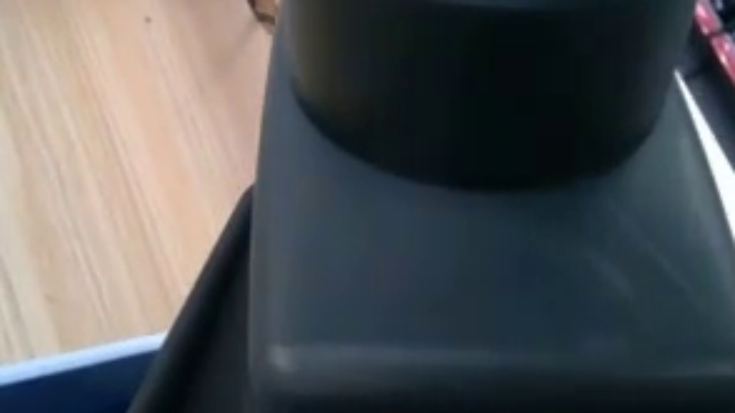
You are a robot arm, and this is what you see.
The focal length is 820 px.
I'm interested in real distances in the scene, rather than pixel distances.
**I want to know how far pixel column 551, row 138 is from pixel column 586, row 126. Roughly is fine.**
3 mm

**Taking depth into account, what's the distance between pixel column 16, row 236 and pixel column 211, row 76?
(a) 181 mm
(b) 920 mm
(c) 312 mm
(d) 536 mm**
(a) 181 mm

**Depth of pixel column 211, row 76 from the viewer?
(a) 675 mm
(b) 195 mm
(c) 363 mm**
(c) 363 mm

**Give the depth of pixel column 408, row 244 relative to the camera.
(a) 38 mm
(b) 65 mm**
(b) 65 mm

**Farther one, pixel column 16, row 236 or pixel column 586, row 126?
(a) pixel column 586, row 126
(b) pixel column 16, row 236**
(b) pixel column 16, row 236

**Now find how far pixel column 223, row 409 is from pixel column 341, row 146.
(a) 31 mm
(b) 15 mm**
(a) 31 mm

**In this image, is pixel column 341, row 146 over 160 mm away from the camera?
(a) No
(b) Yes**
(a) No

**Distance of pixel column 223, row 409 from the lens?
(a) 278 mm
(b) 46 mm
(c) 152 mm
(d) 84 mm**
(d) 84 mm

